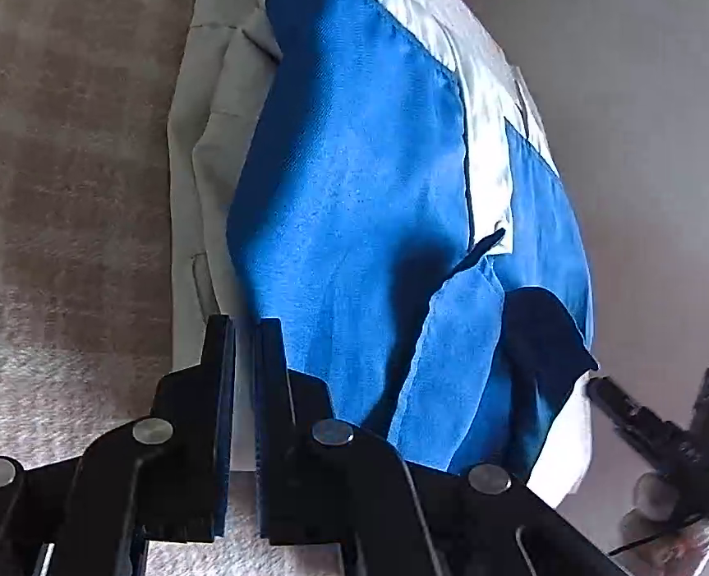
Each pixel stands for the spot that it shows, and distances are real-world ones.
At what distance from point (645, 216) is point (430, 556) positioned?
4.280ft

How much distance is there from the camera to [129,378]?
0.172 m

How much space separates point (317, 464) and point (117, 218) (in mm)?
144

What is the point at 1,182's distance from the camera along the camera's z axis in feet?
0.476

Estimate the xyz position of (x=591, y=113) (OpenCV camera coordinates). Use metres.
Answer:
(0.665, -0.433, 1.228)

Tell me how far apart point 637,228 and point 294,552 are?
1217 mm

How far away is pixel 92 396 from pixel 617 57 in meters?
1.462

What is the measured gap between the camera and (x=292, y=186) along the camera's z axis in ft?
0.481

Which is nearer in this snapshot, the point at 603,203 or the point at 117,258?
the point at 117,258

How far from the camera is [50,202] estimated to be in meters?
0.160

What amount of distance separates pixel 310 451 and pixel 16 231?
136mm

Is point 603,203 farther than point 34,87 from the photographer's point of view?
Yes

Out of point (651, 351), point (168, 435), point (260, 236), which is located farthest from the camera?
point (651, 351)

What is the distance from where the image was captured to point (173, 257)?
17.9 centimetres

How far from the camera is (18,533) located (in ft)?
0.187

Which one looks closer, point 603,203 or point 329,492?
point 329,492

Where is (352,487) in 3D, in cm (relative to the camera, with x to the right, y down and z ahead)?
(0.1, 3.0, 7.3)

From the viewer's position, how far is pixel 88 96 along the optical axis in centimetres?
17.9

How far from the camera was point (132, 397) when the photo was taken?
0.172m

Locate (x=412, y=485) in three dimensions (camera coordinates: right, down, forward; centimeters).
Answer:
(1.0, 3.0, 7.4)

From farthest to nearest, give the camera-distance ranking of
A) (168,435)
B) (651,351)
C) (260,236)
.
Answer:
(651,351) > (260,236) > (168,435)

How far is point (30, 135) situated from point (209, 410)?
0.139 m

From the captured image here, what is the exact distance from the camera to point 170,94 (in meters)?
0.212
